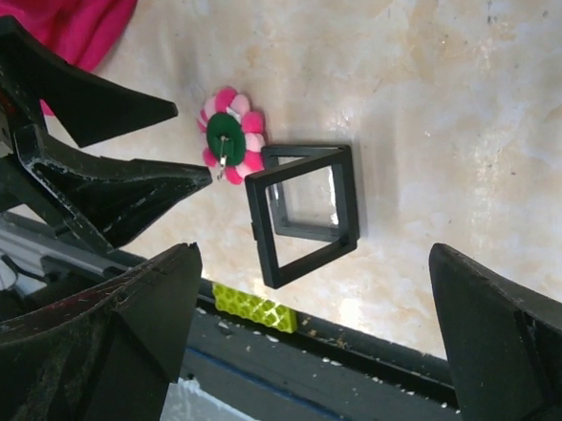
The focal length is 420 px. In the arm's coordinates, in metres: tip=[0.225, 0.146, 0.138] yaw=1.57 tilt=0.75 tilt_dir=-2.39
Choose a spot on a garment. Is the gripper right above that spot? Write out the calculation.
Garment: pixel (70, 0)
Spot straight below the gripper: (427, 169)
Error right in the image ≈ -0.286 m
Error up in the image ≈ 0.103 m
Image right, in the arm's axes = (cos(yaw), sin(yaw)) = (cos(1.57), sin(1.57)) = (0.001, 1.000)
Image up, in the arm's axes = (-sin(yaw), cos(yaw)) = (-1.000, 0.001)
Move = error right * image right + error up * image up = -0.286 * (0.001, 1.000) + 0.103 * (-1.000, 0.001) = (-0.103, -0.286) m
New position = tip + move = (0.225, 0.146) + (-0.103, -0.286) = (0.122, -0.140) m
Distance to move = sqrt((-0.103)^2 + (-0.286)^2) = 0.304 m
Lined up (within 0.02 m)? 0.304 >= 0.02, so no
